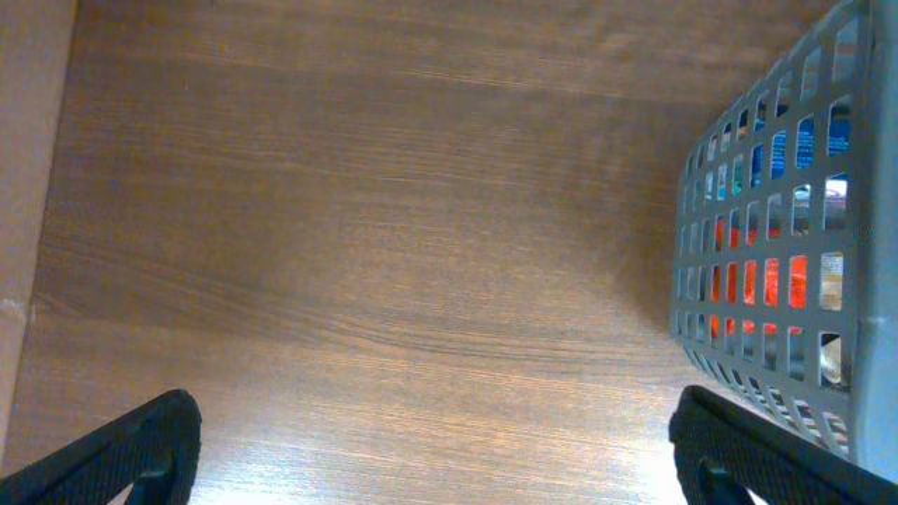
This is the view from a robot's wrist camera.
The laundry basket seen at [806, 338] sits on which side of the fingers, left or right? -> Right.
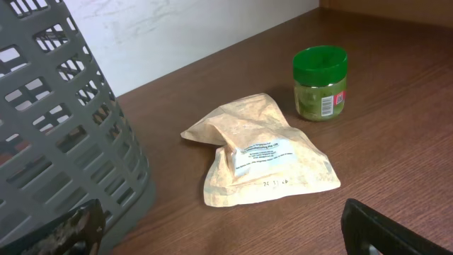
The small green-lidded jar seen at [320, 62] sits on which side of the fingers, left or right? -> Right.
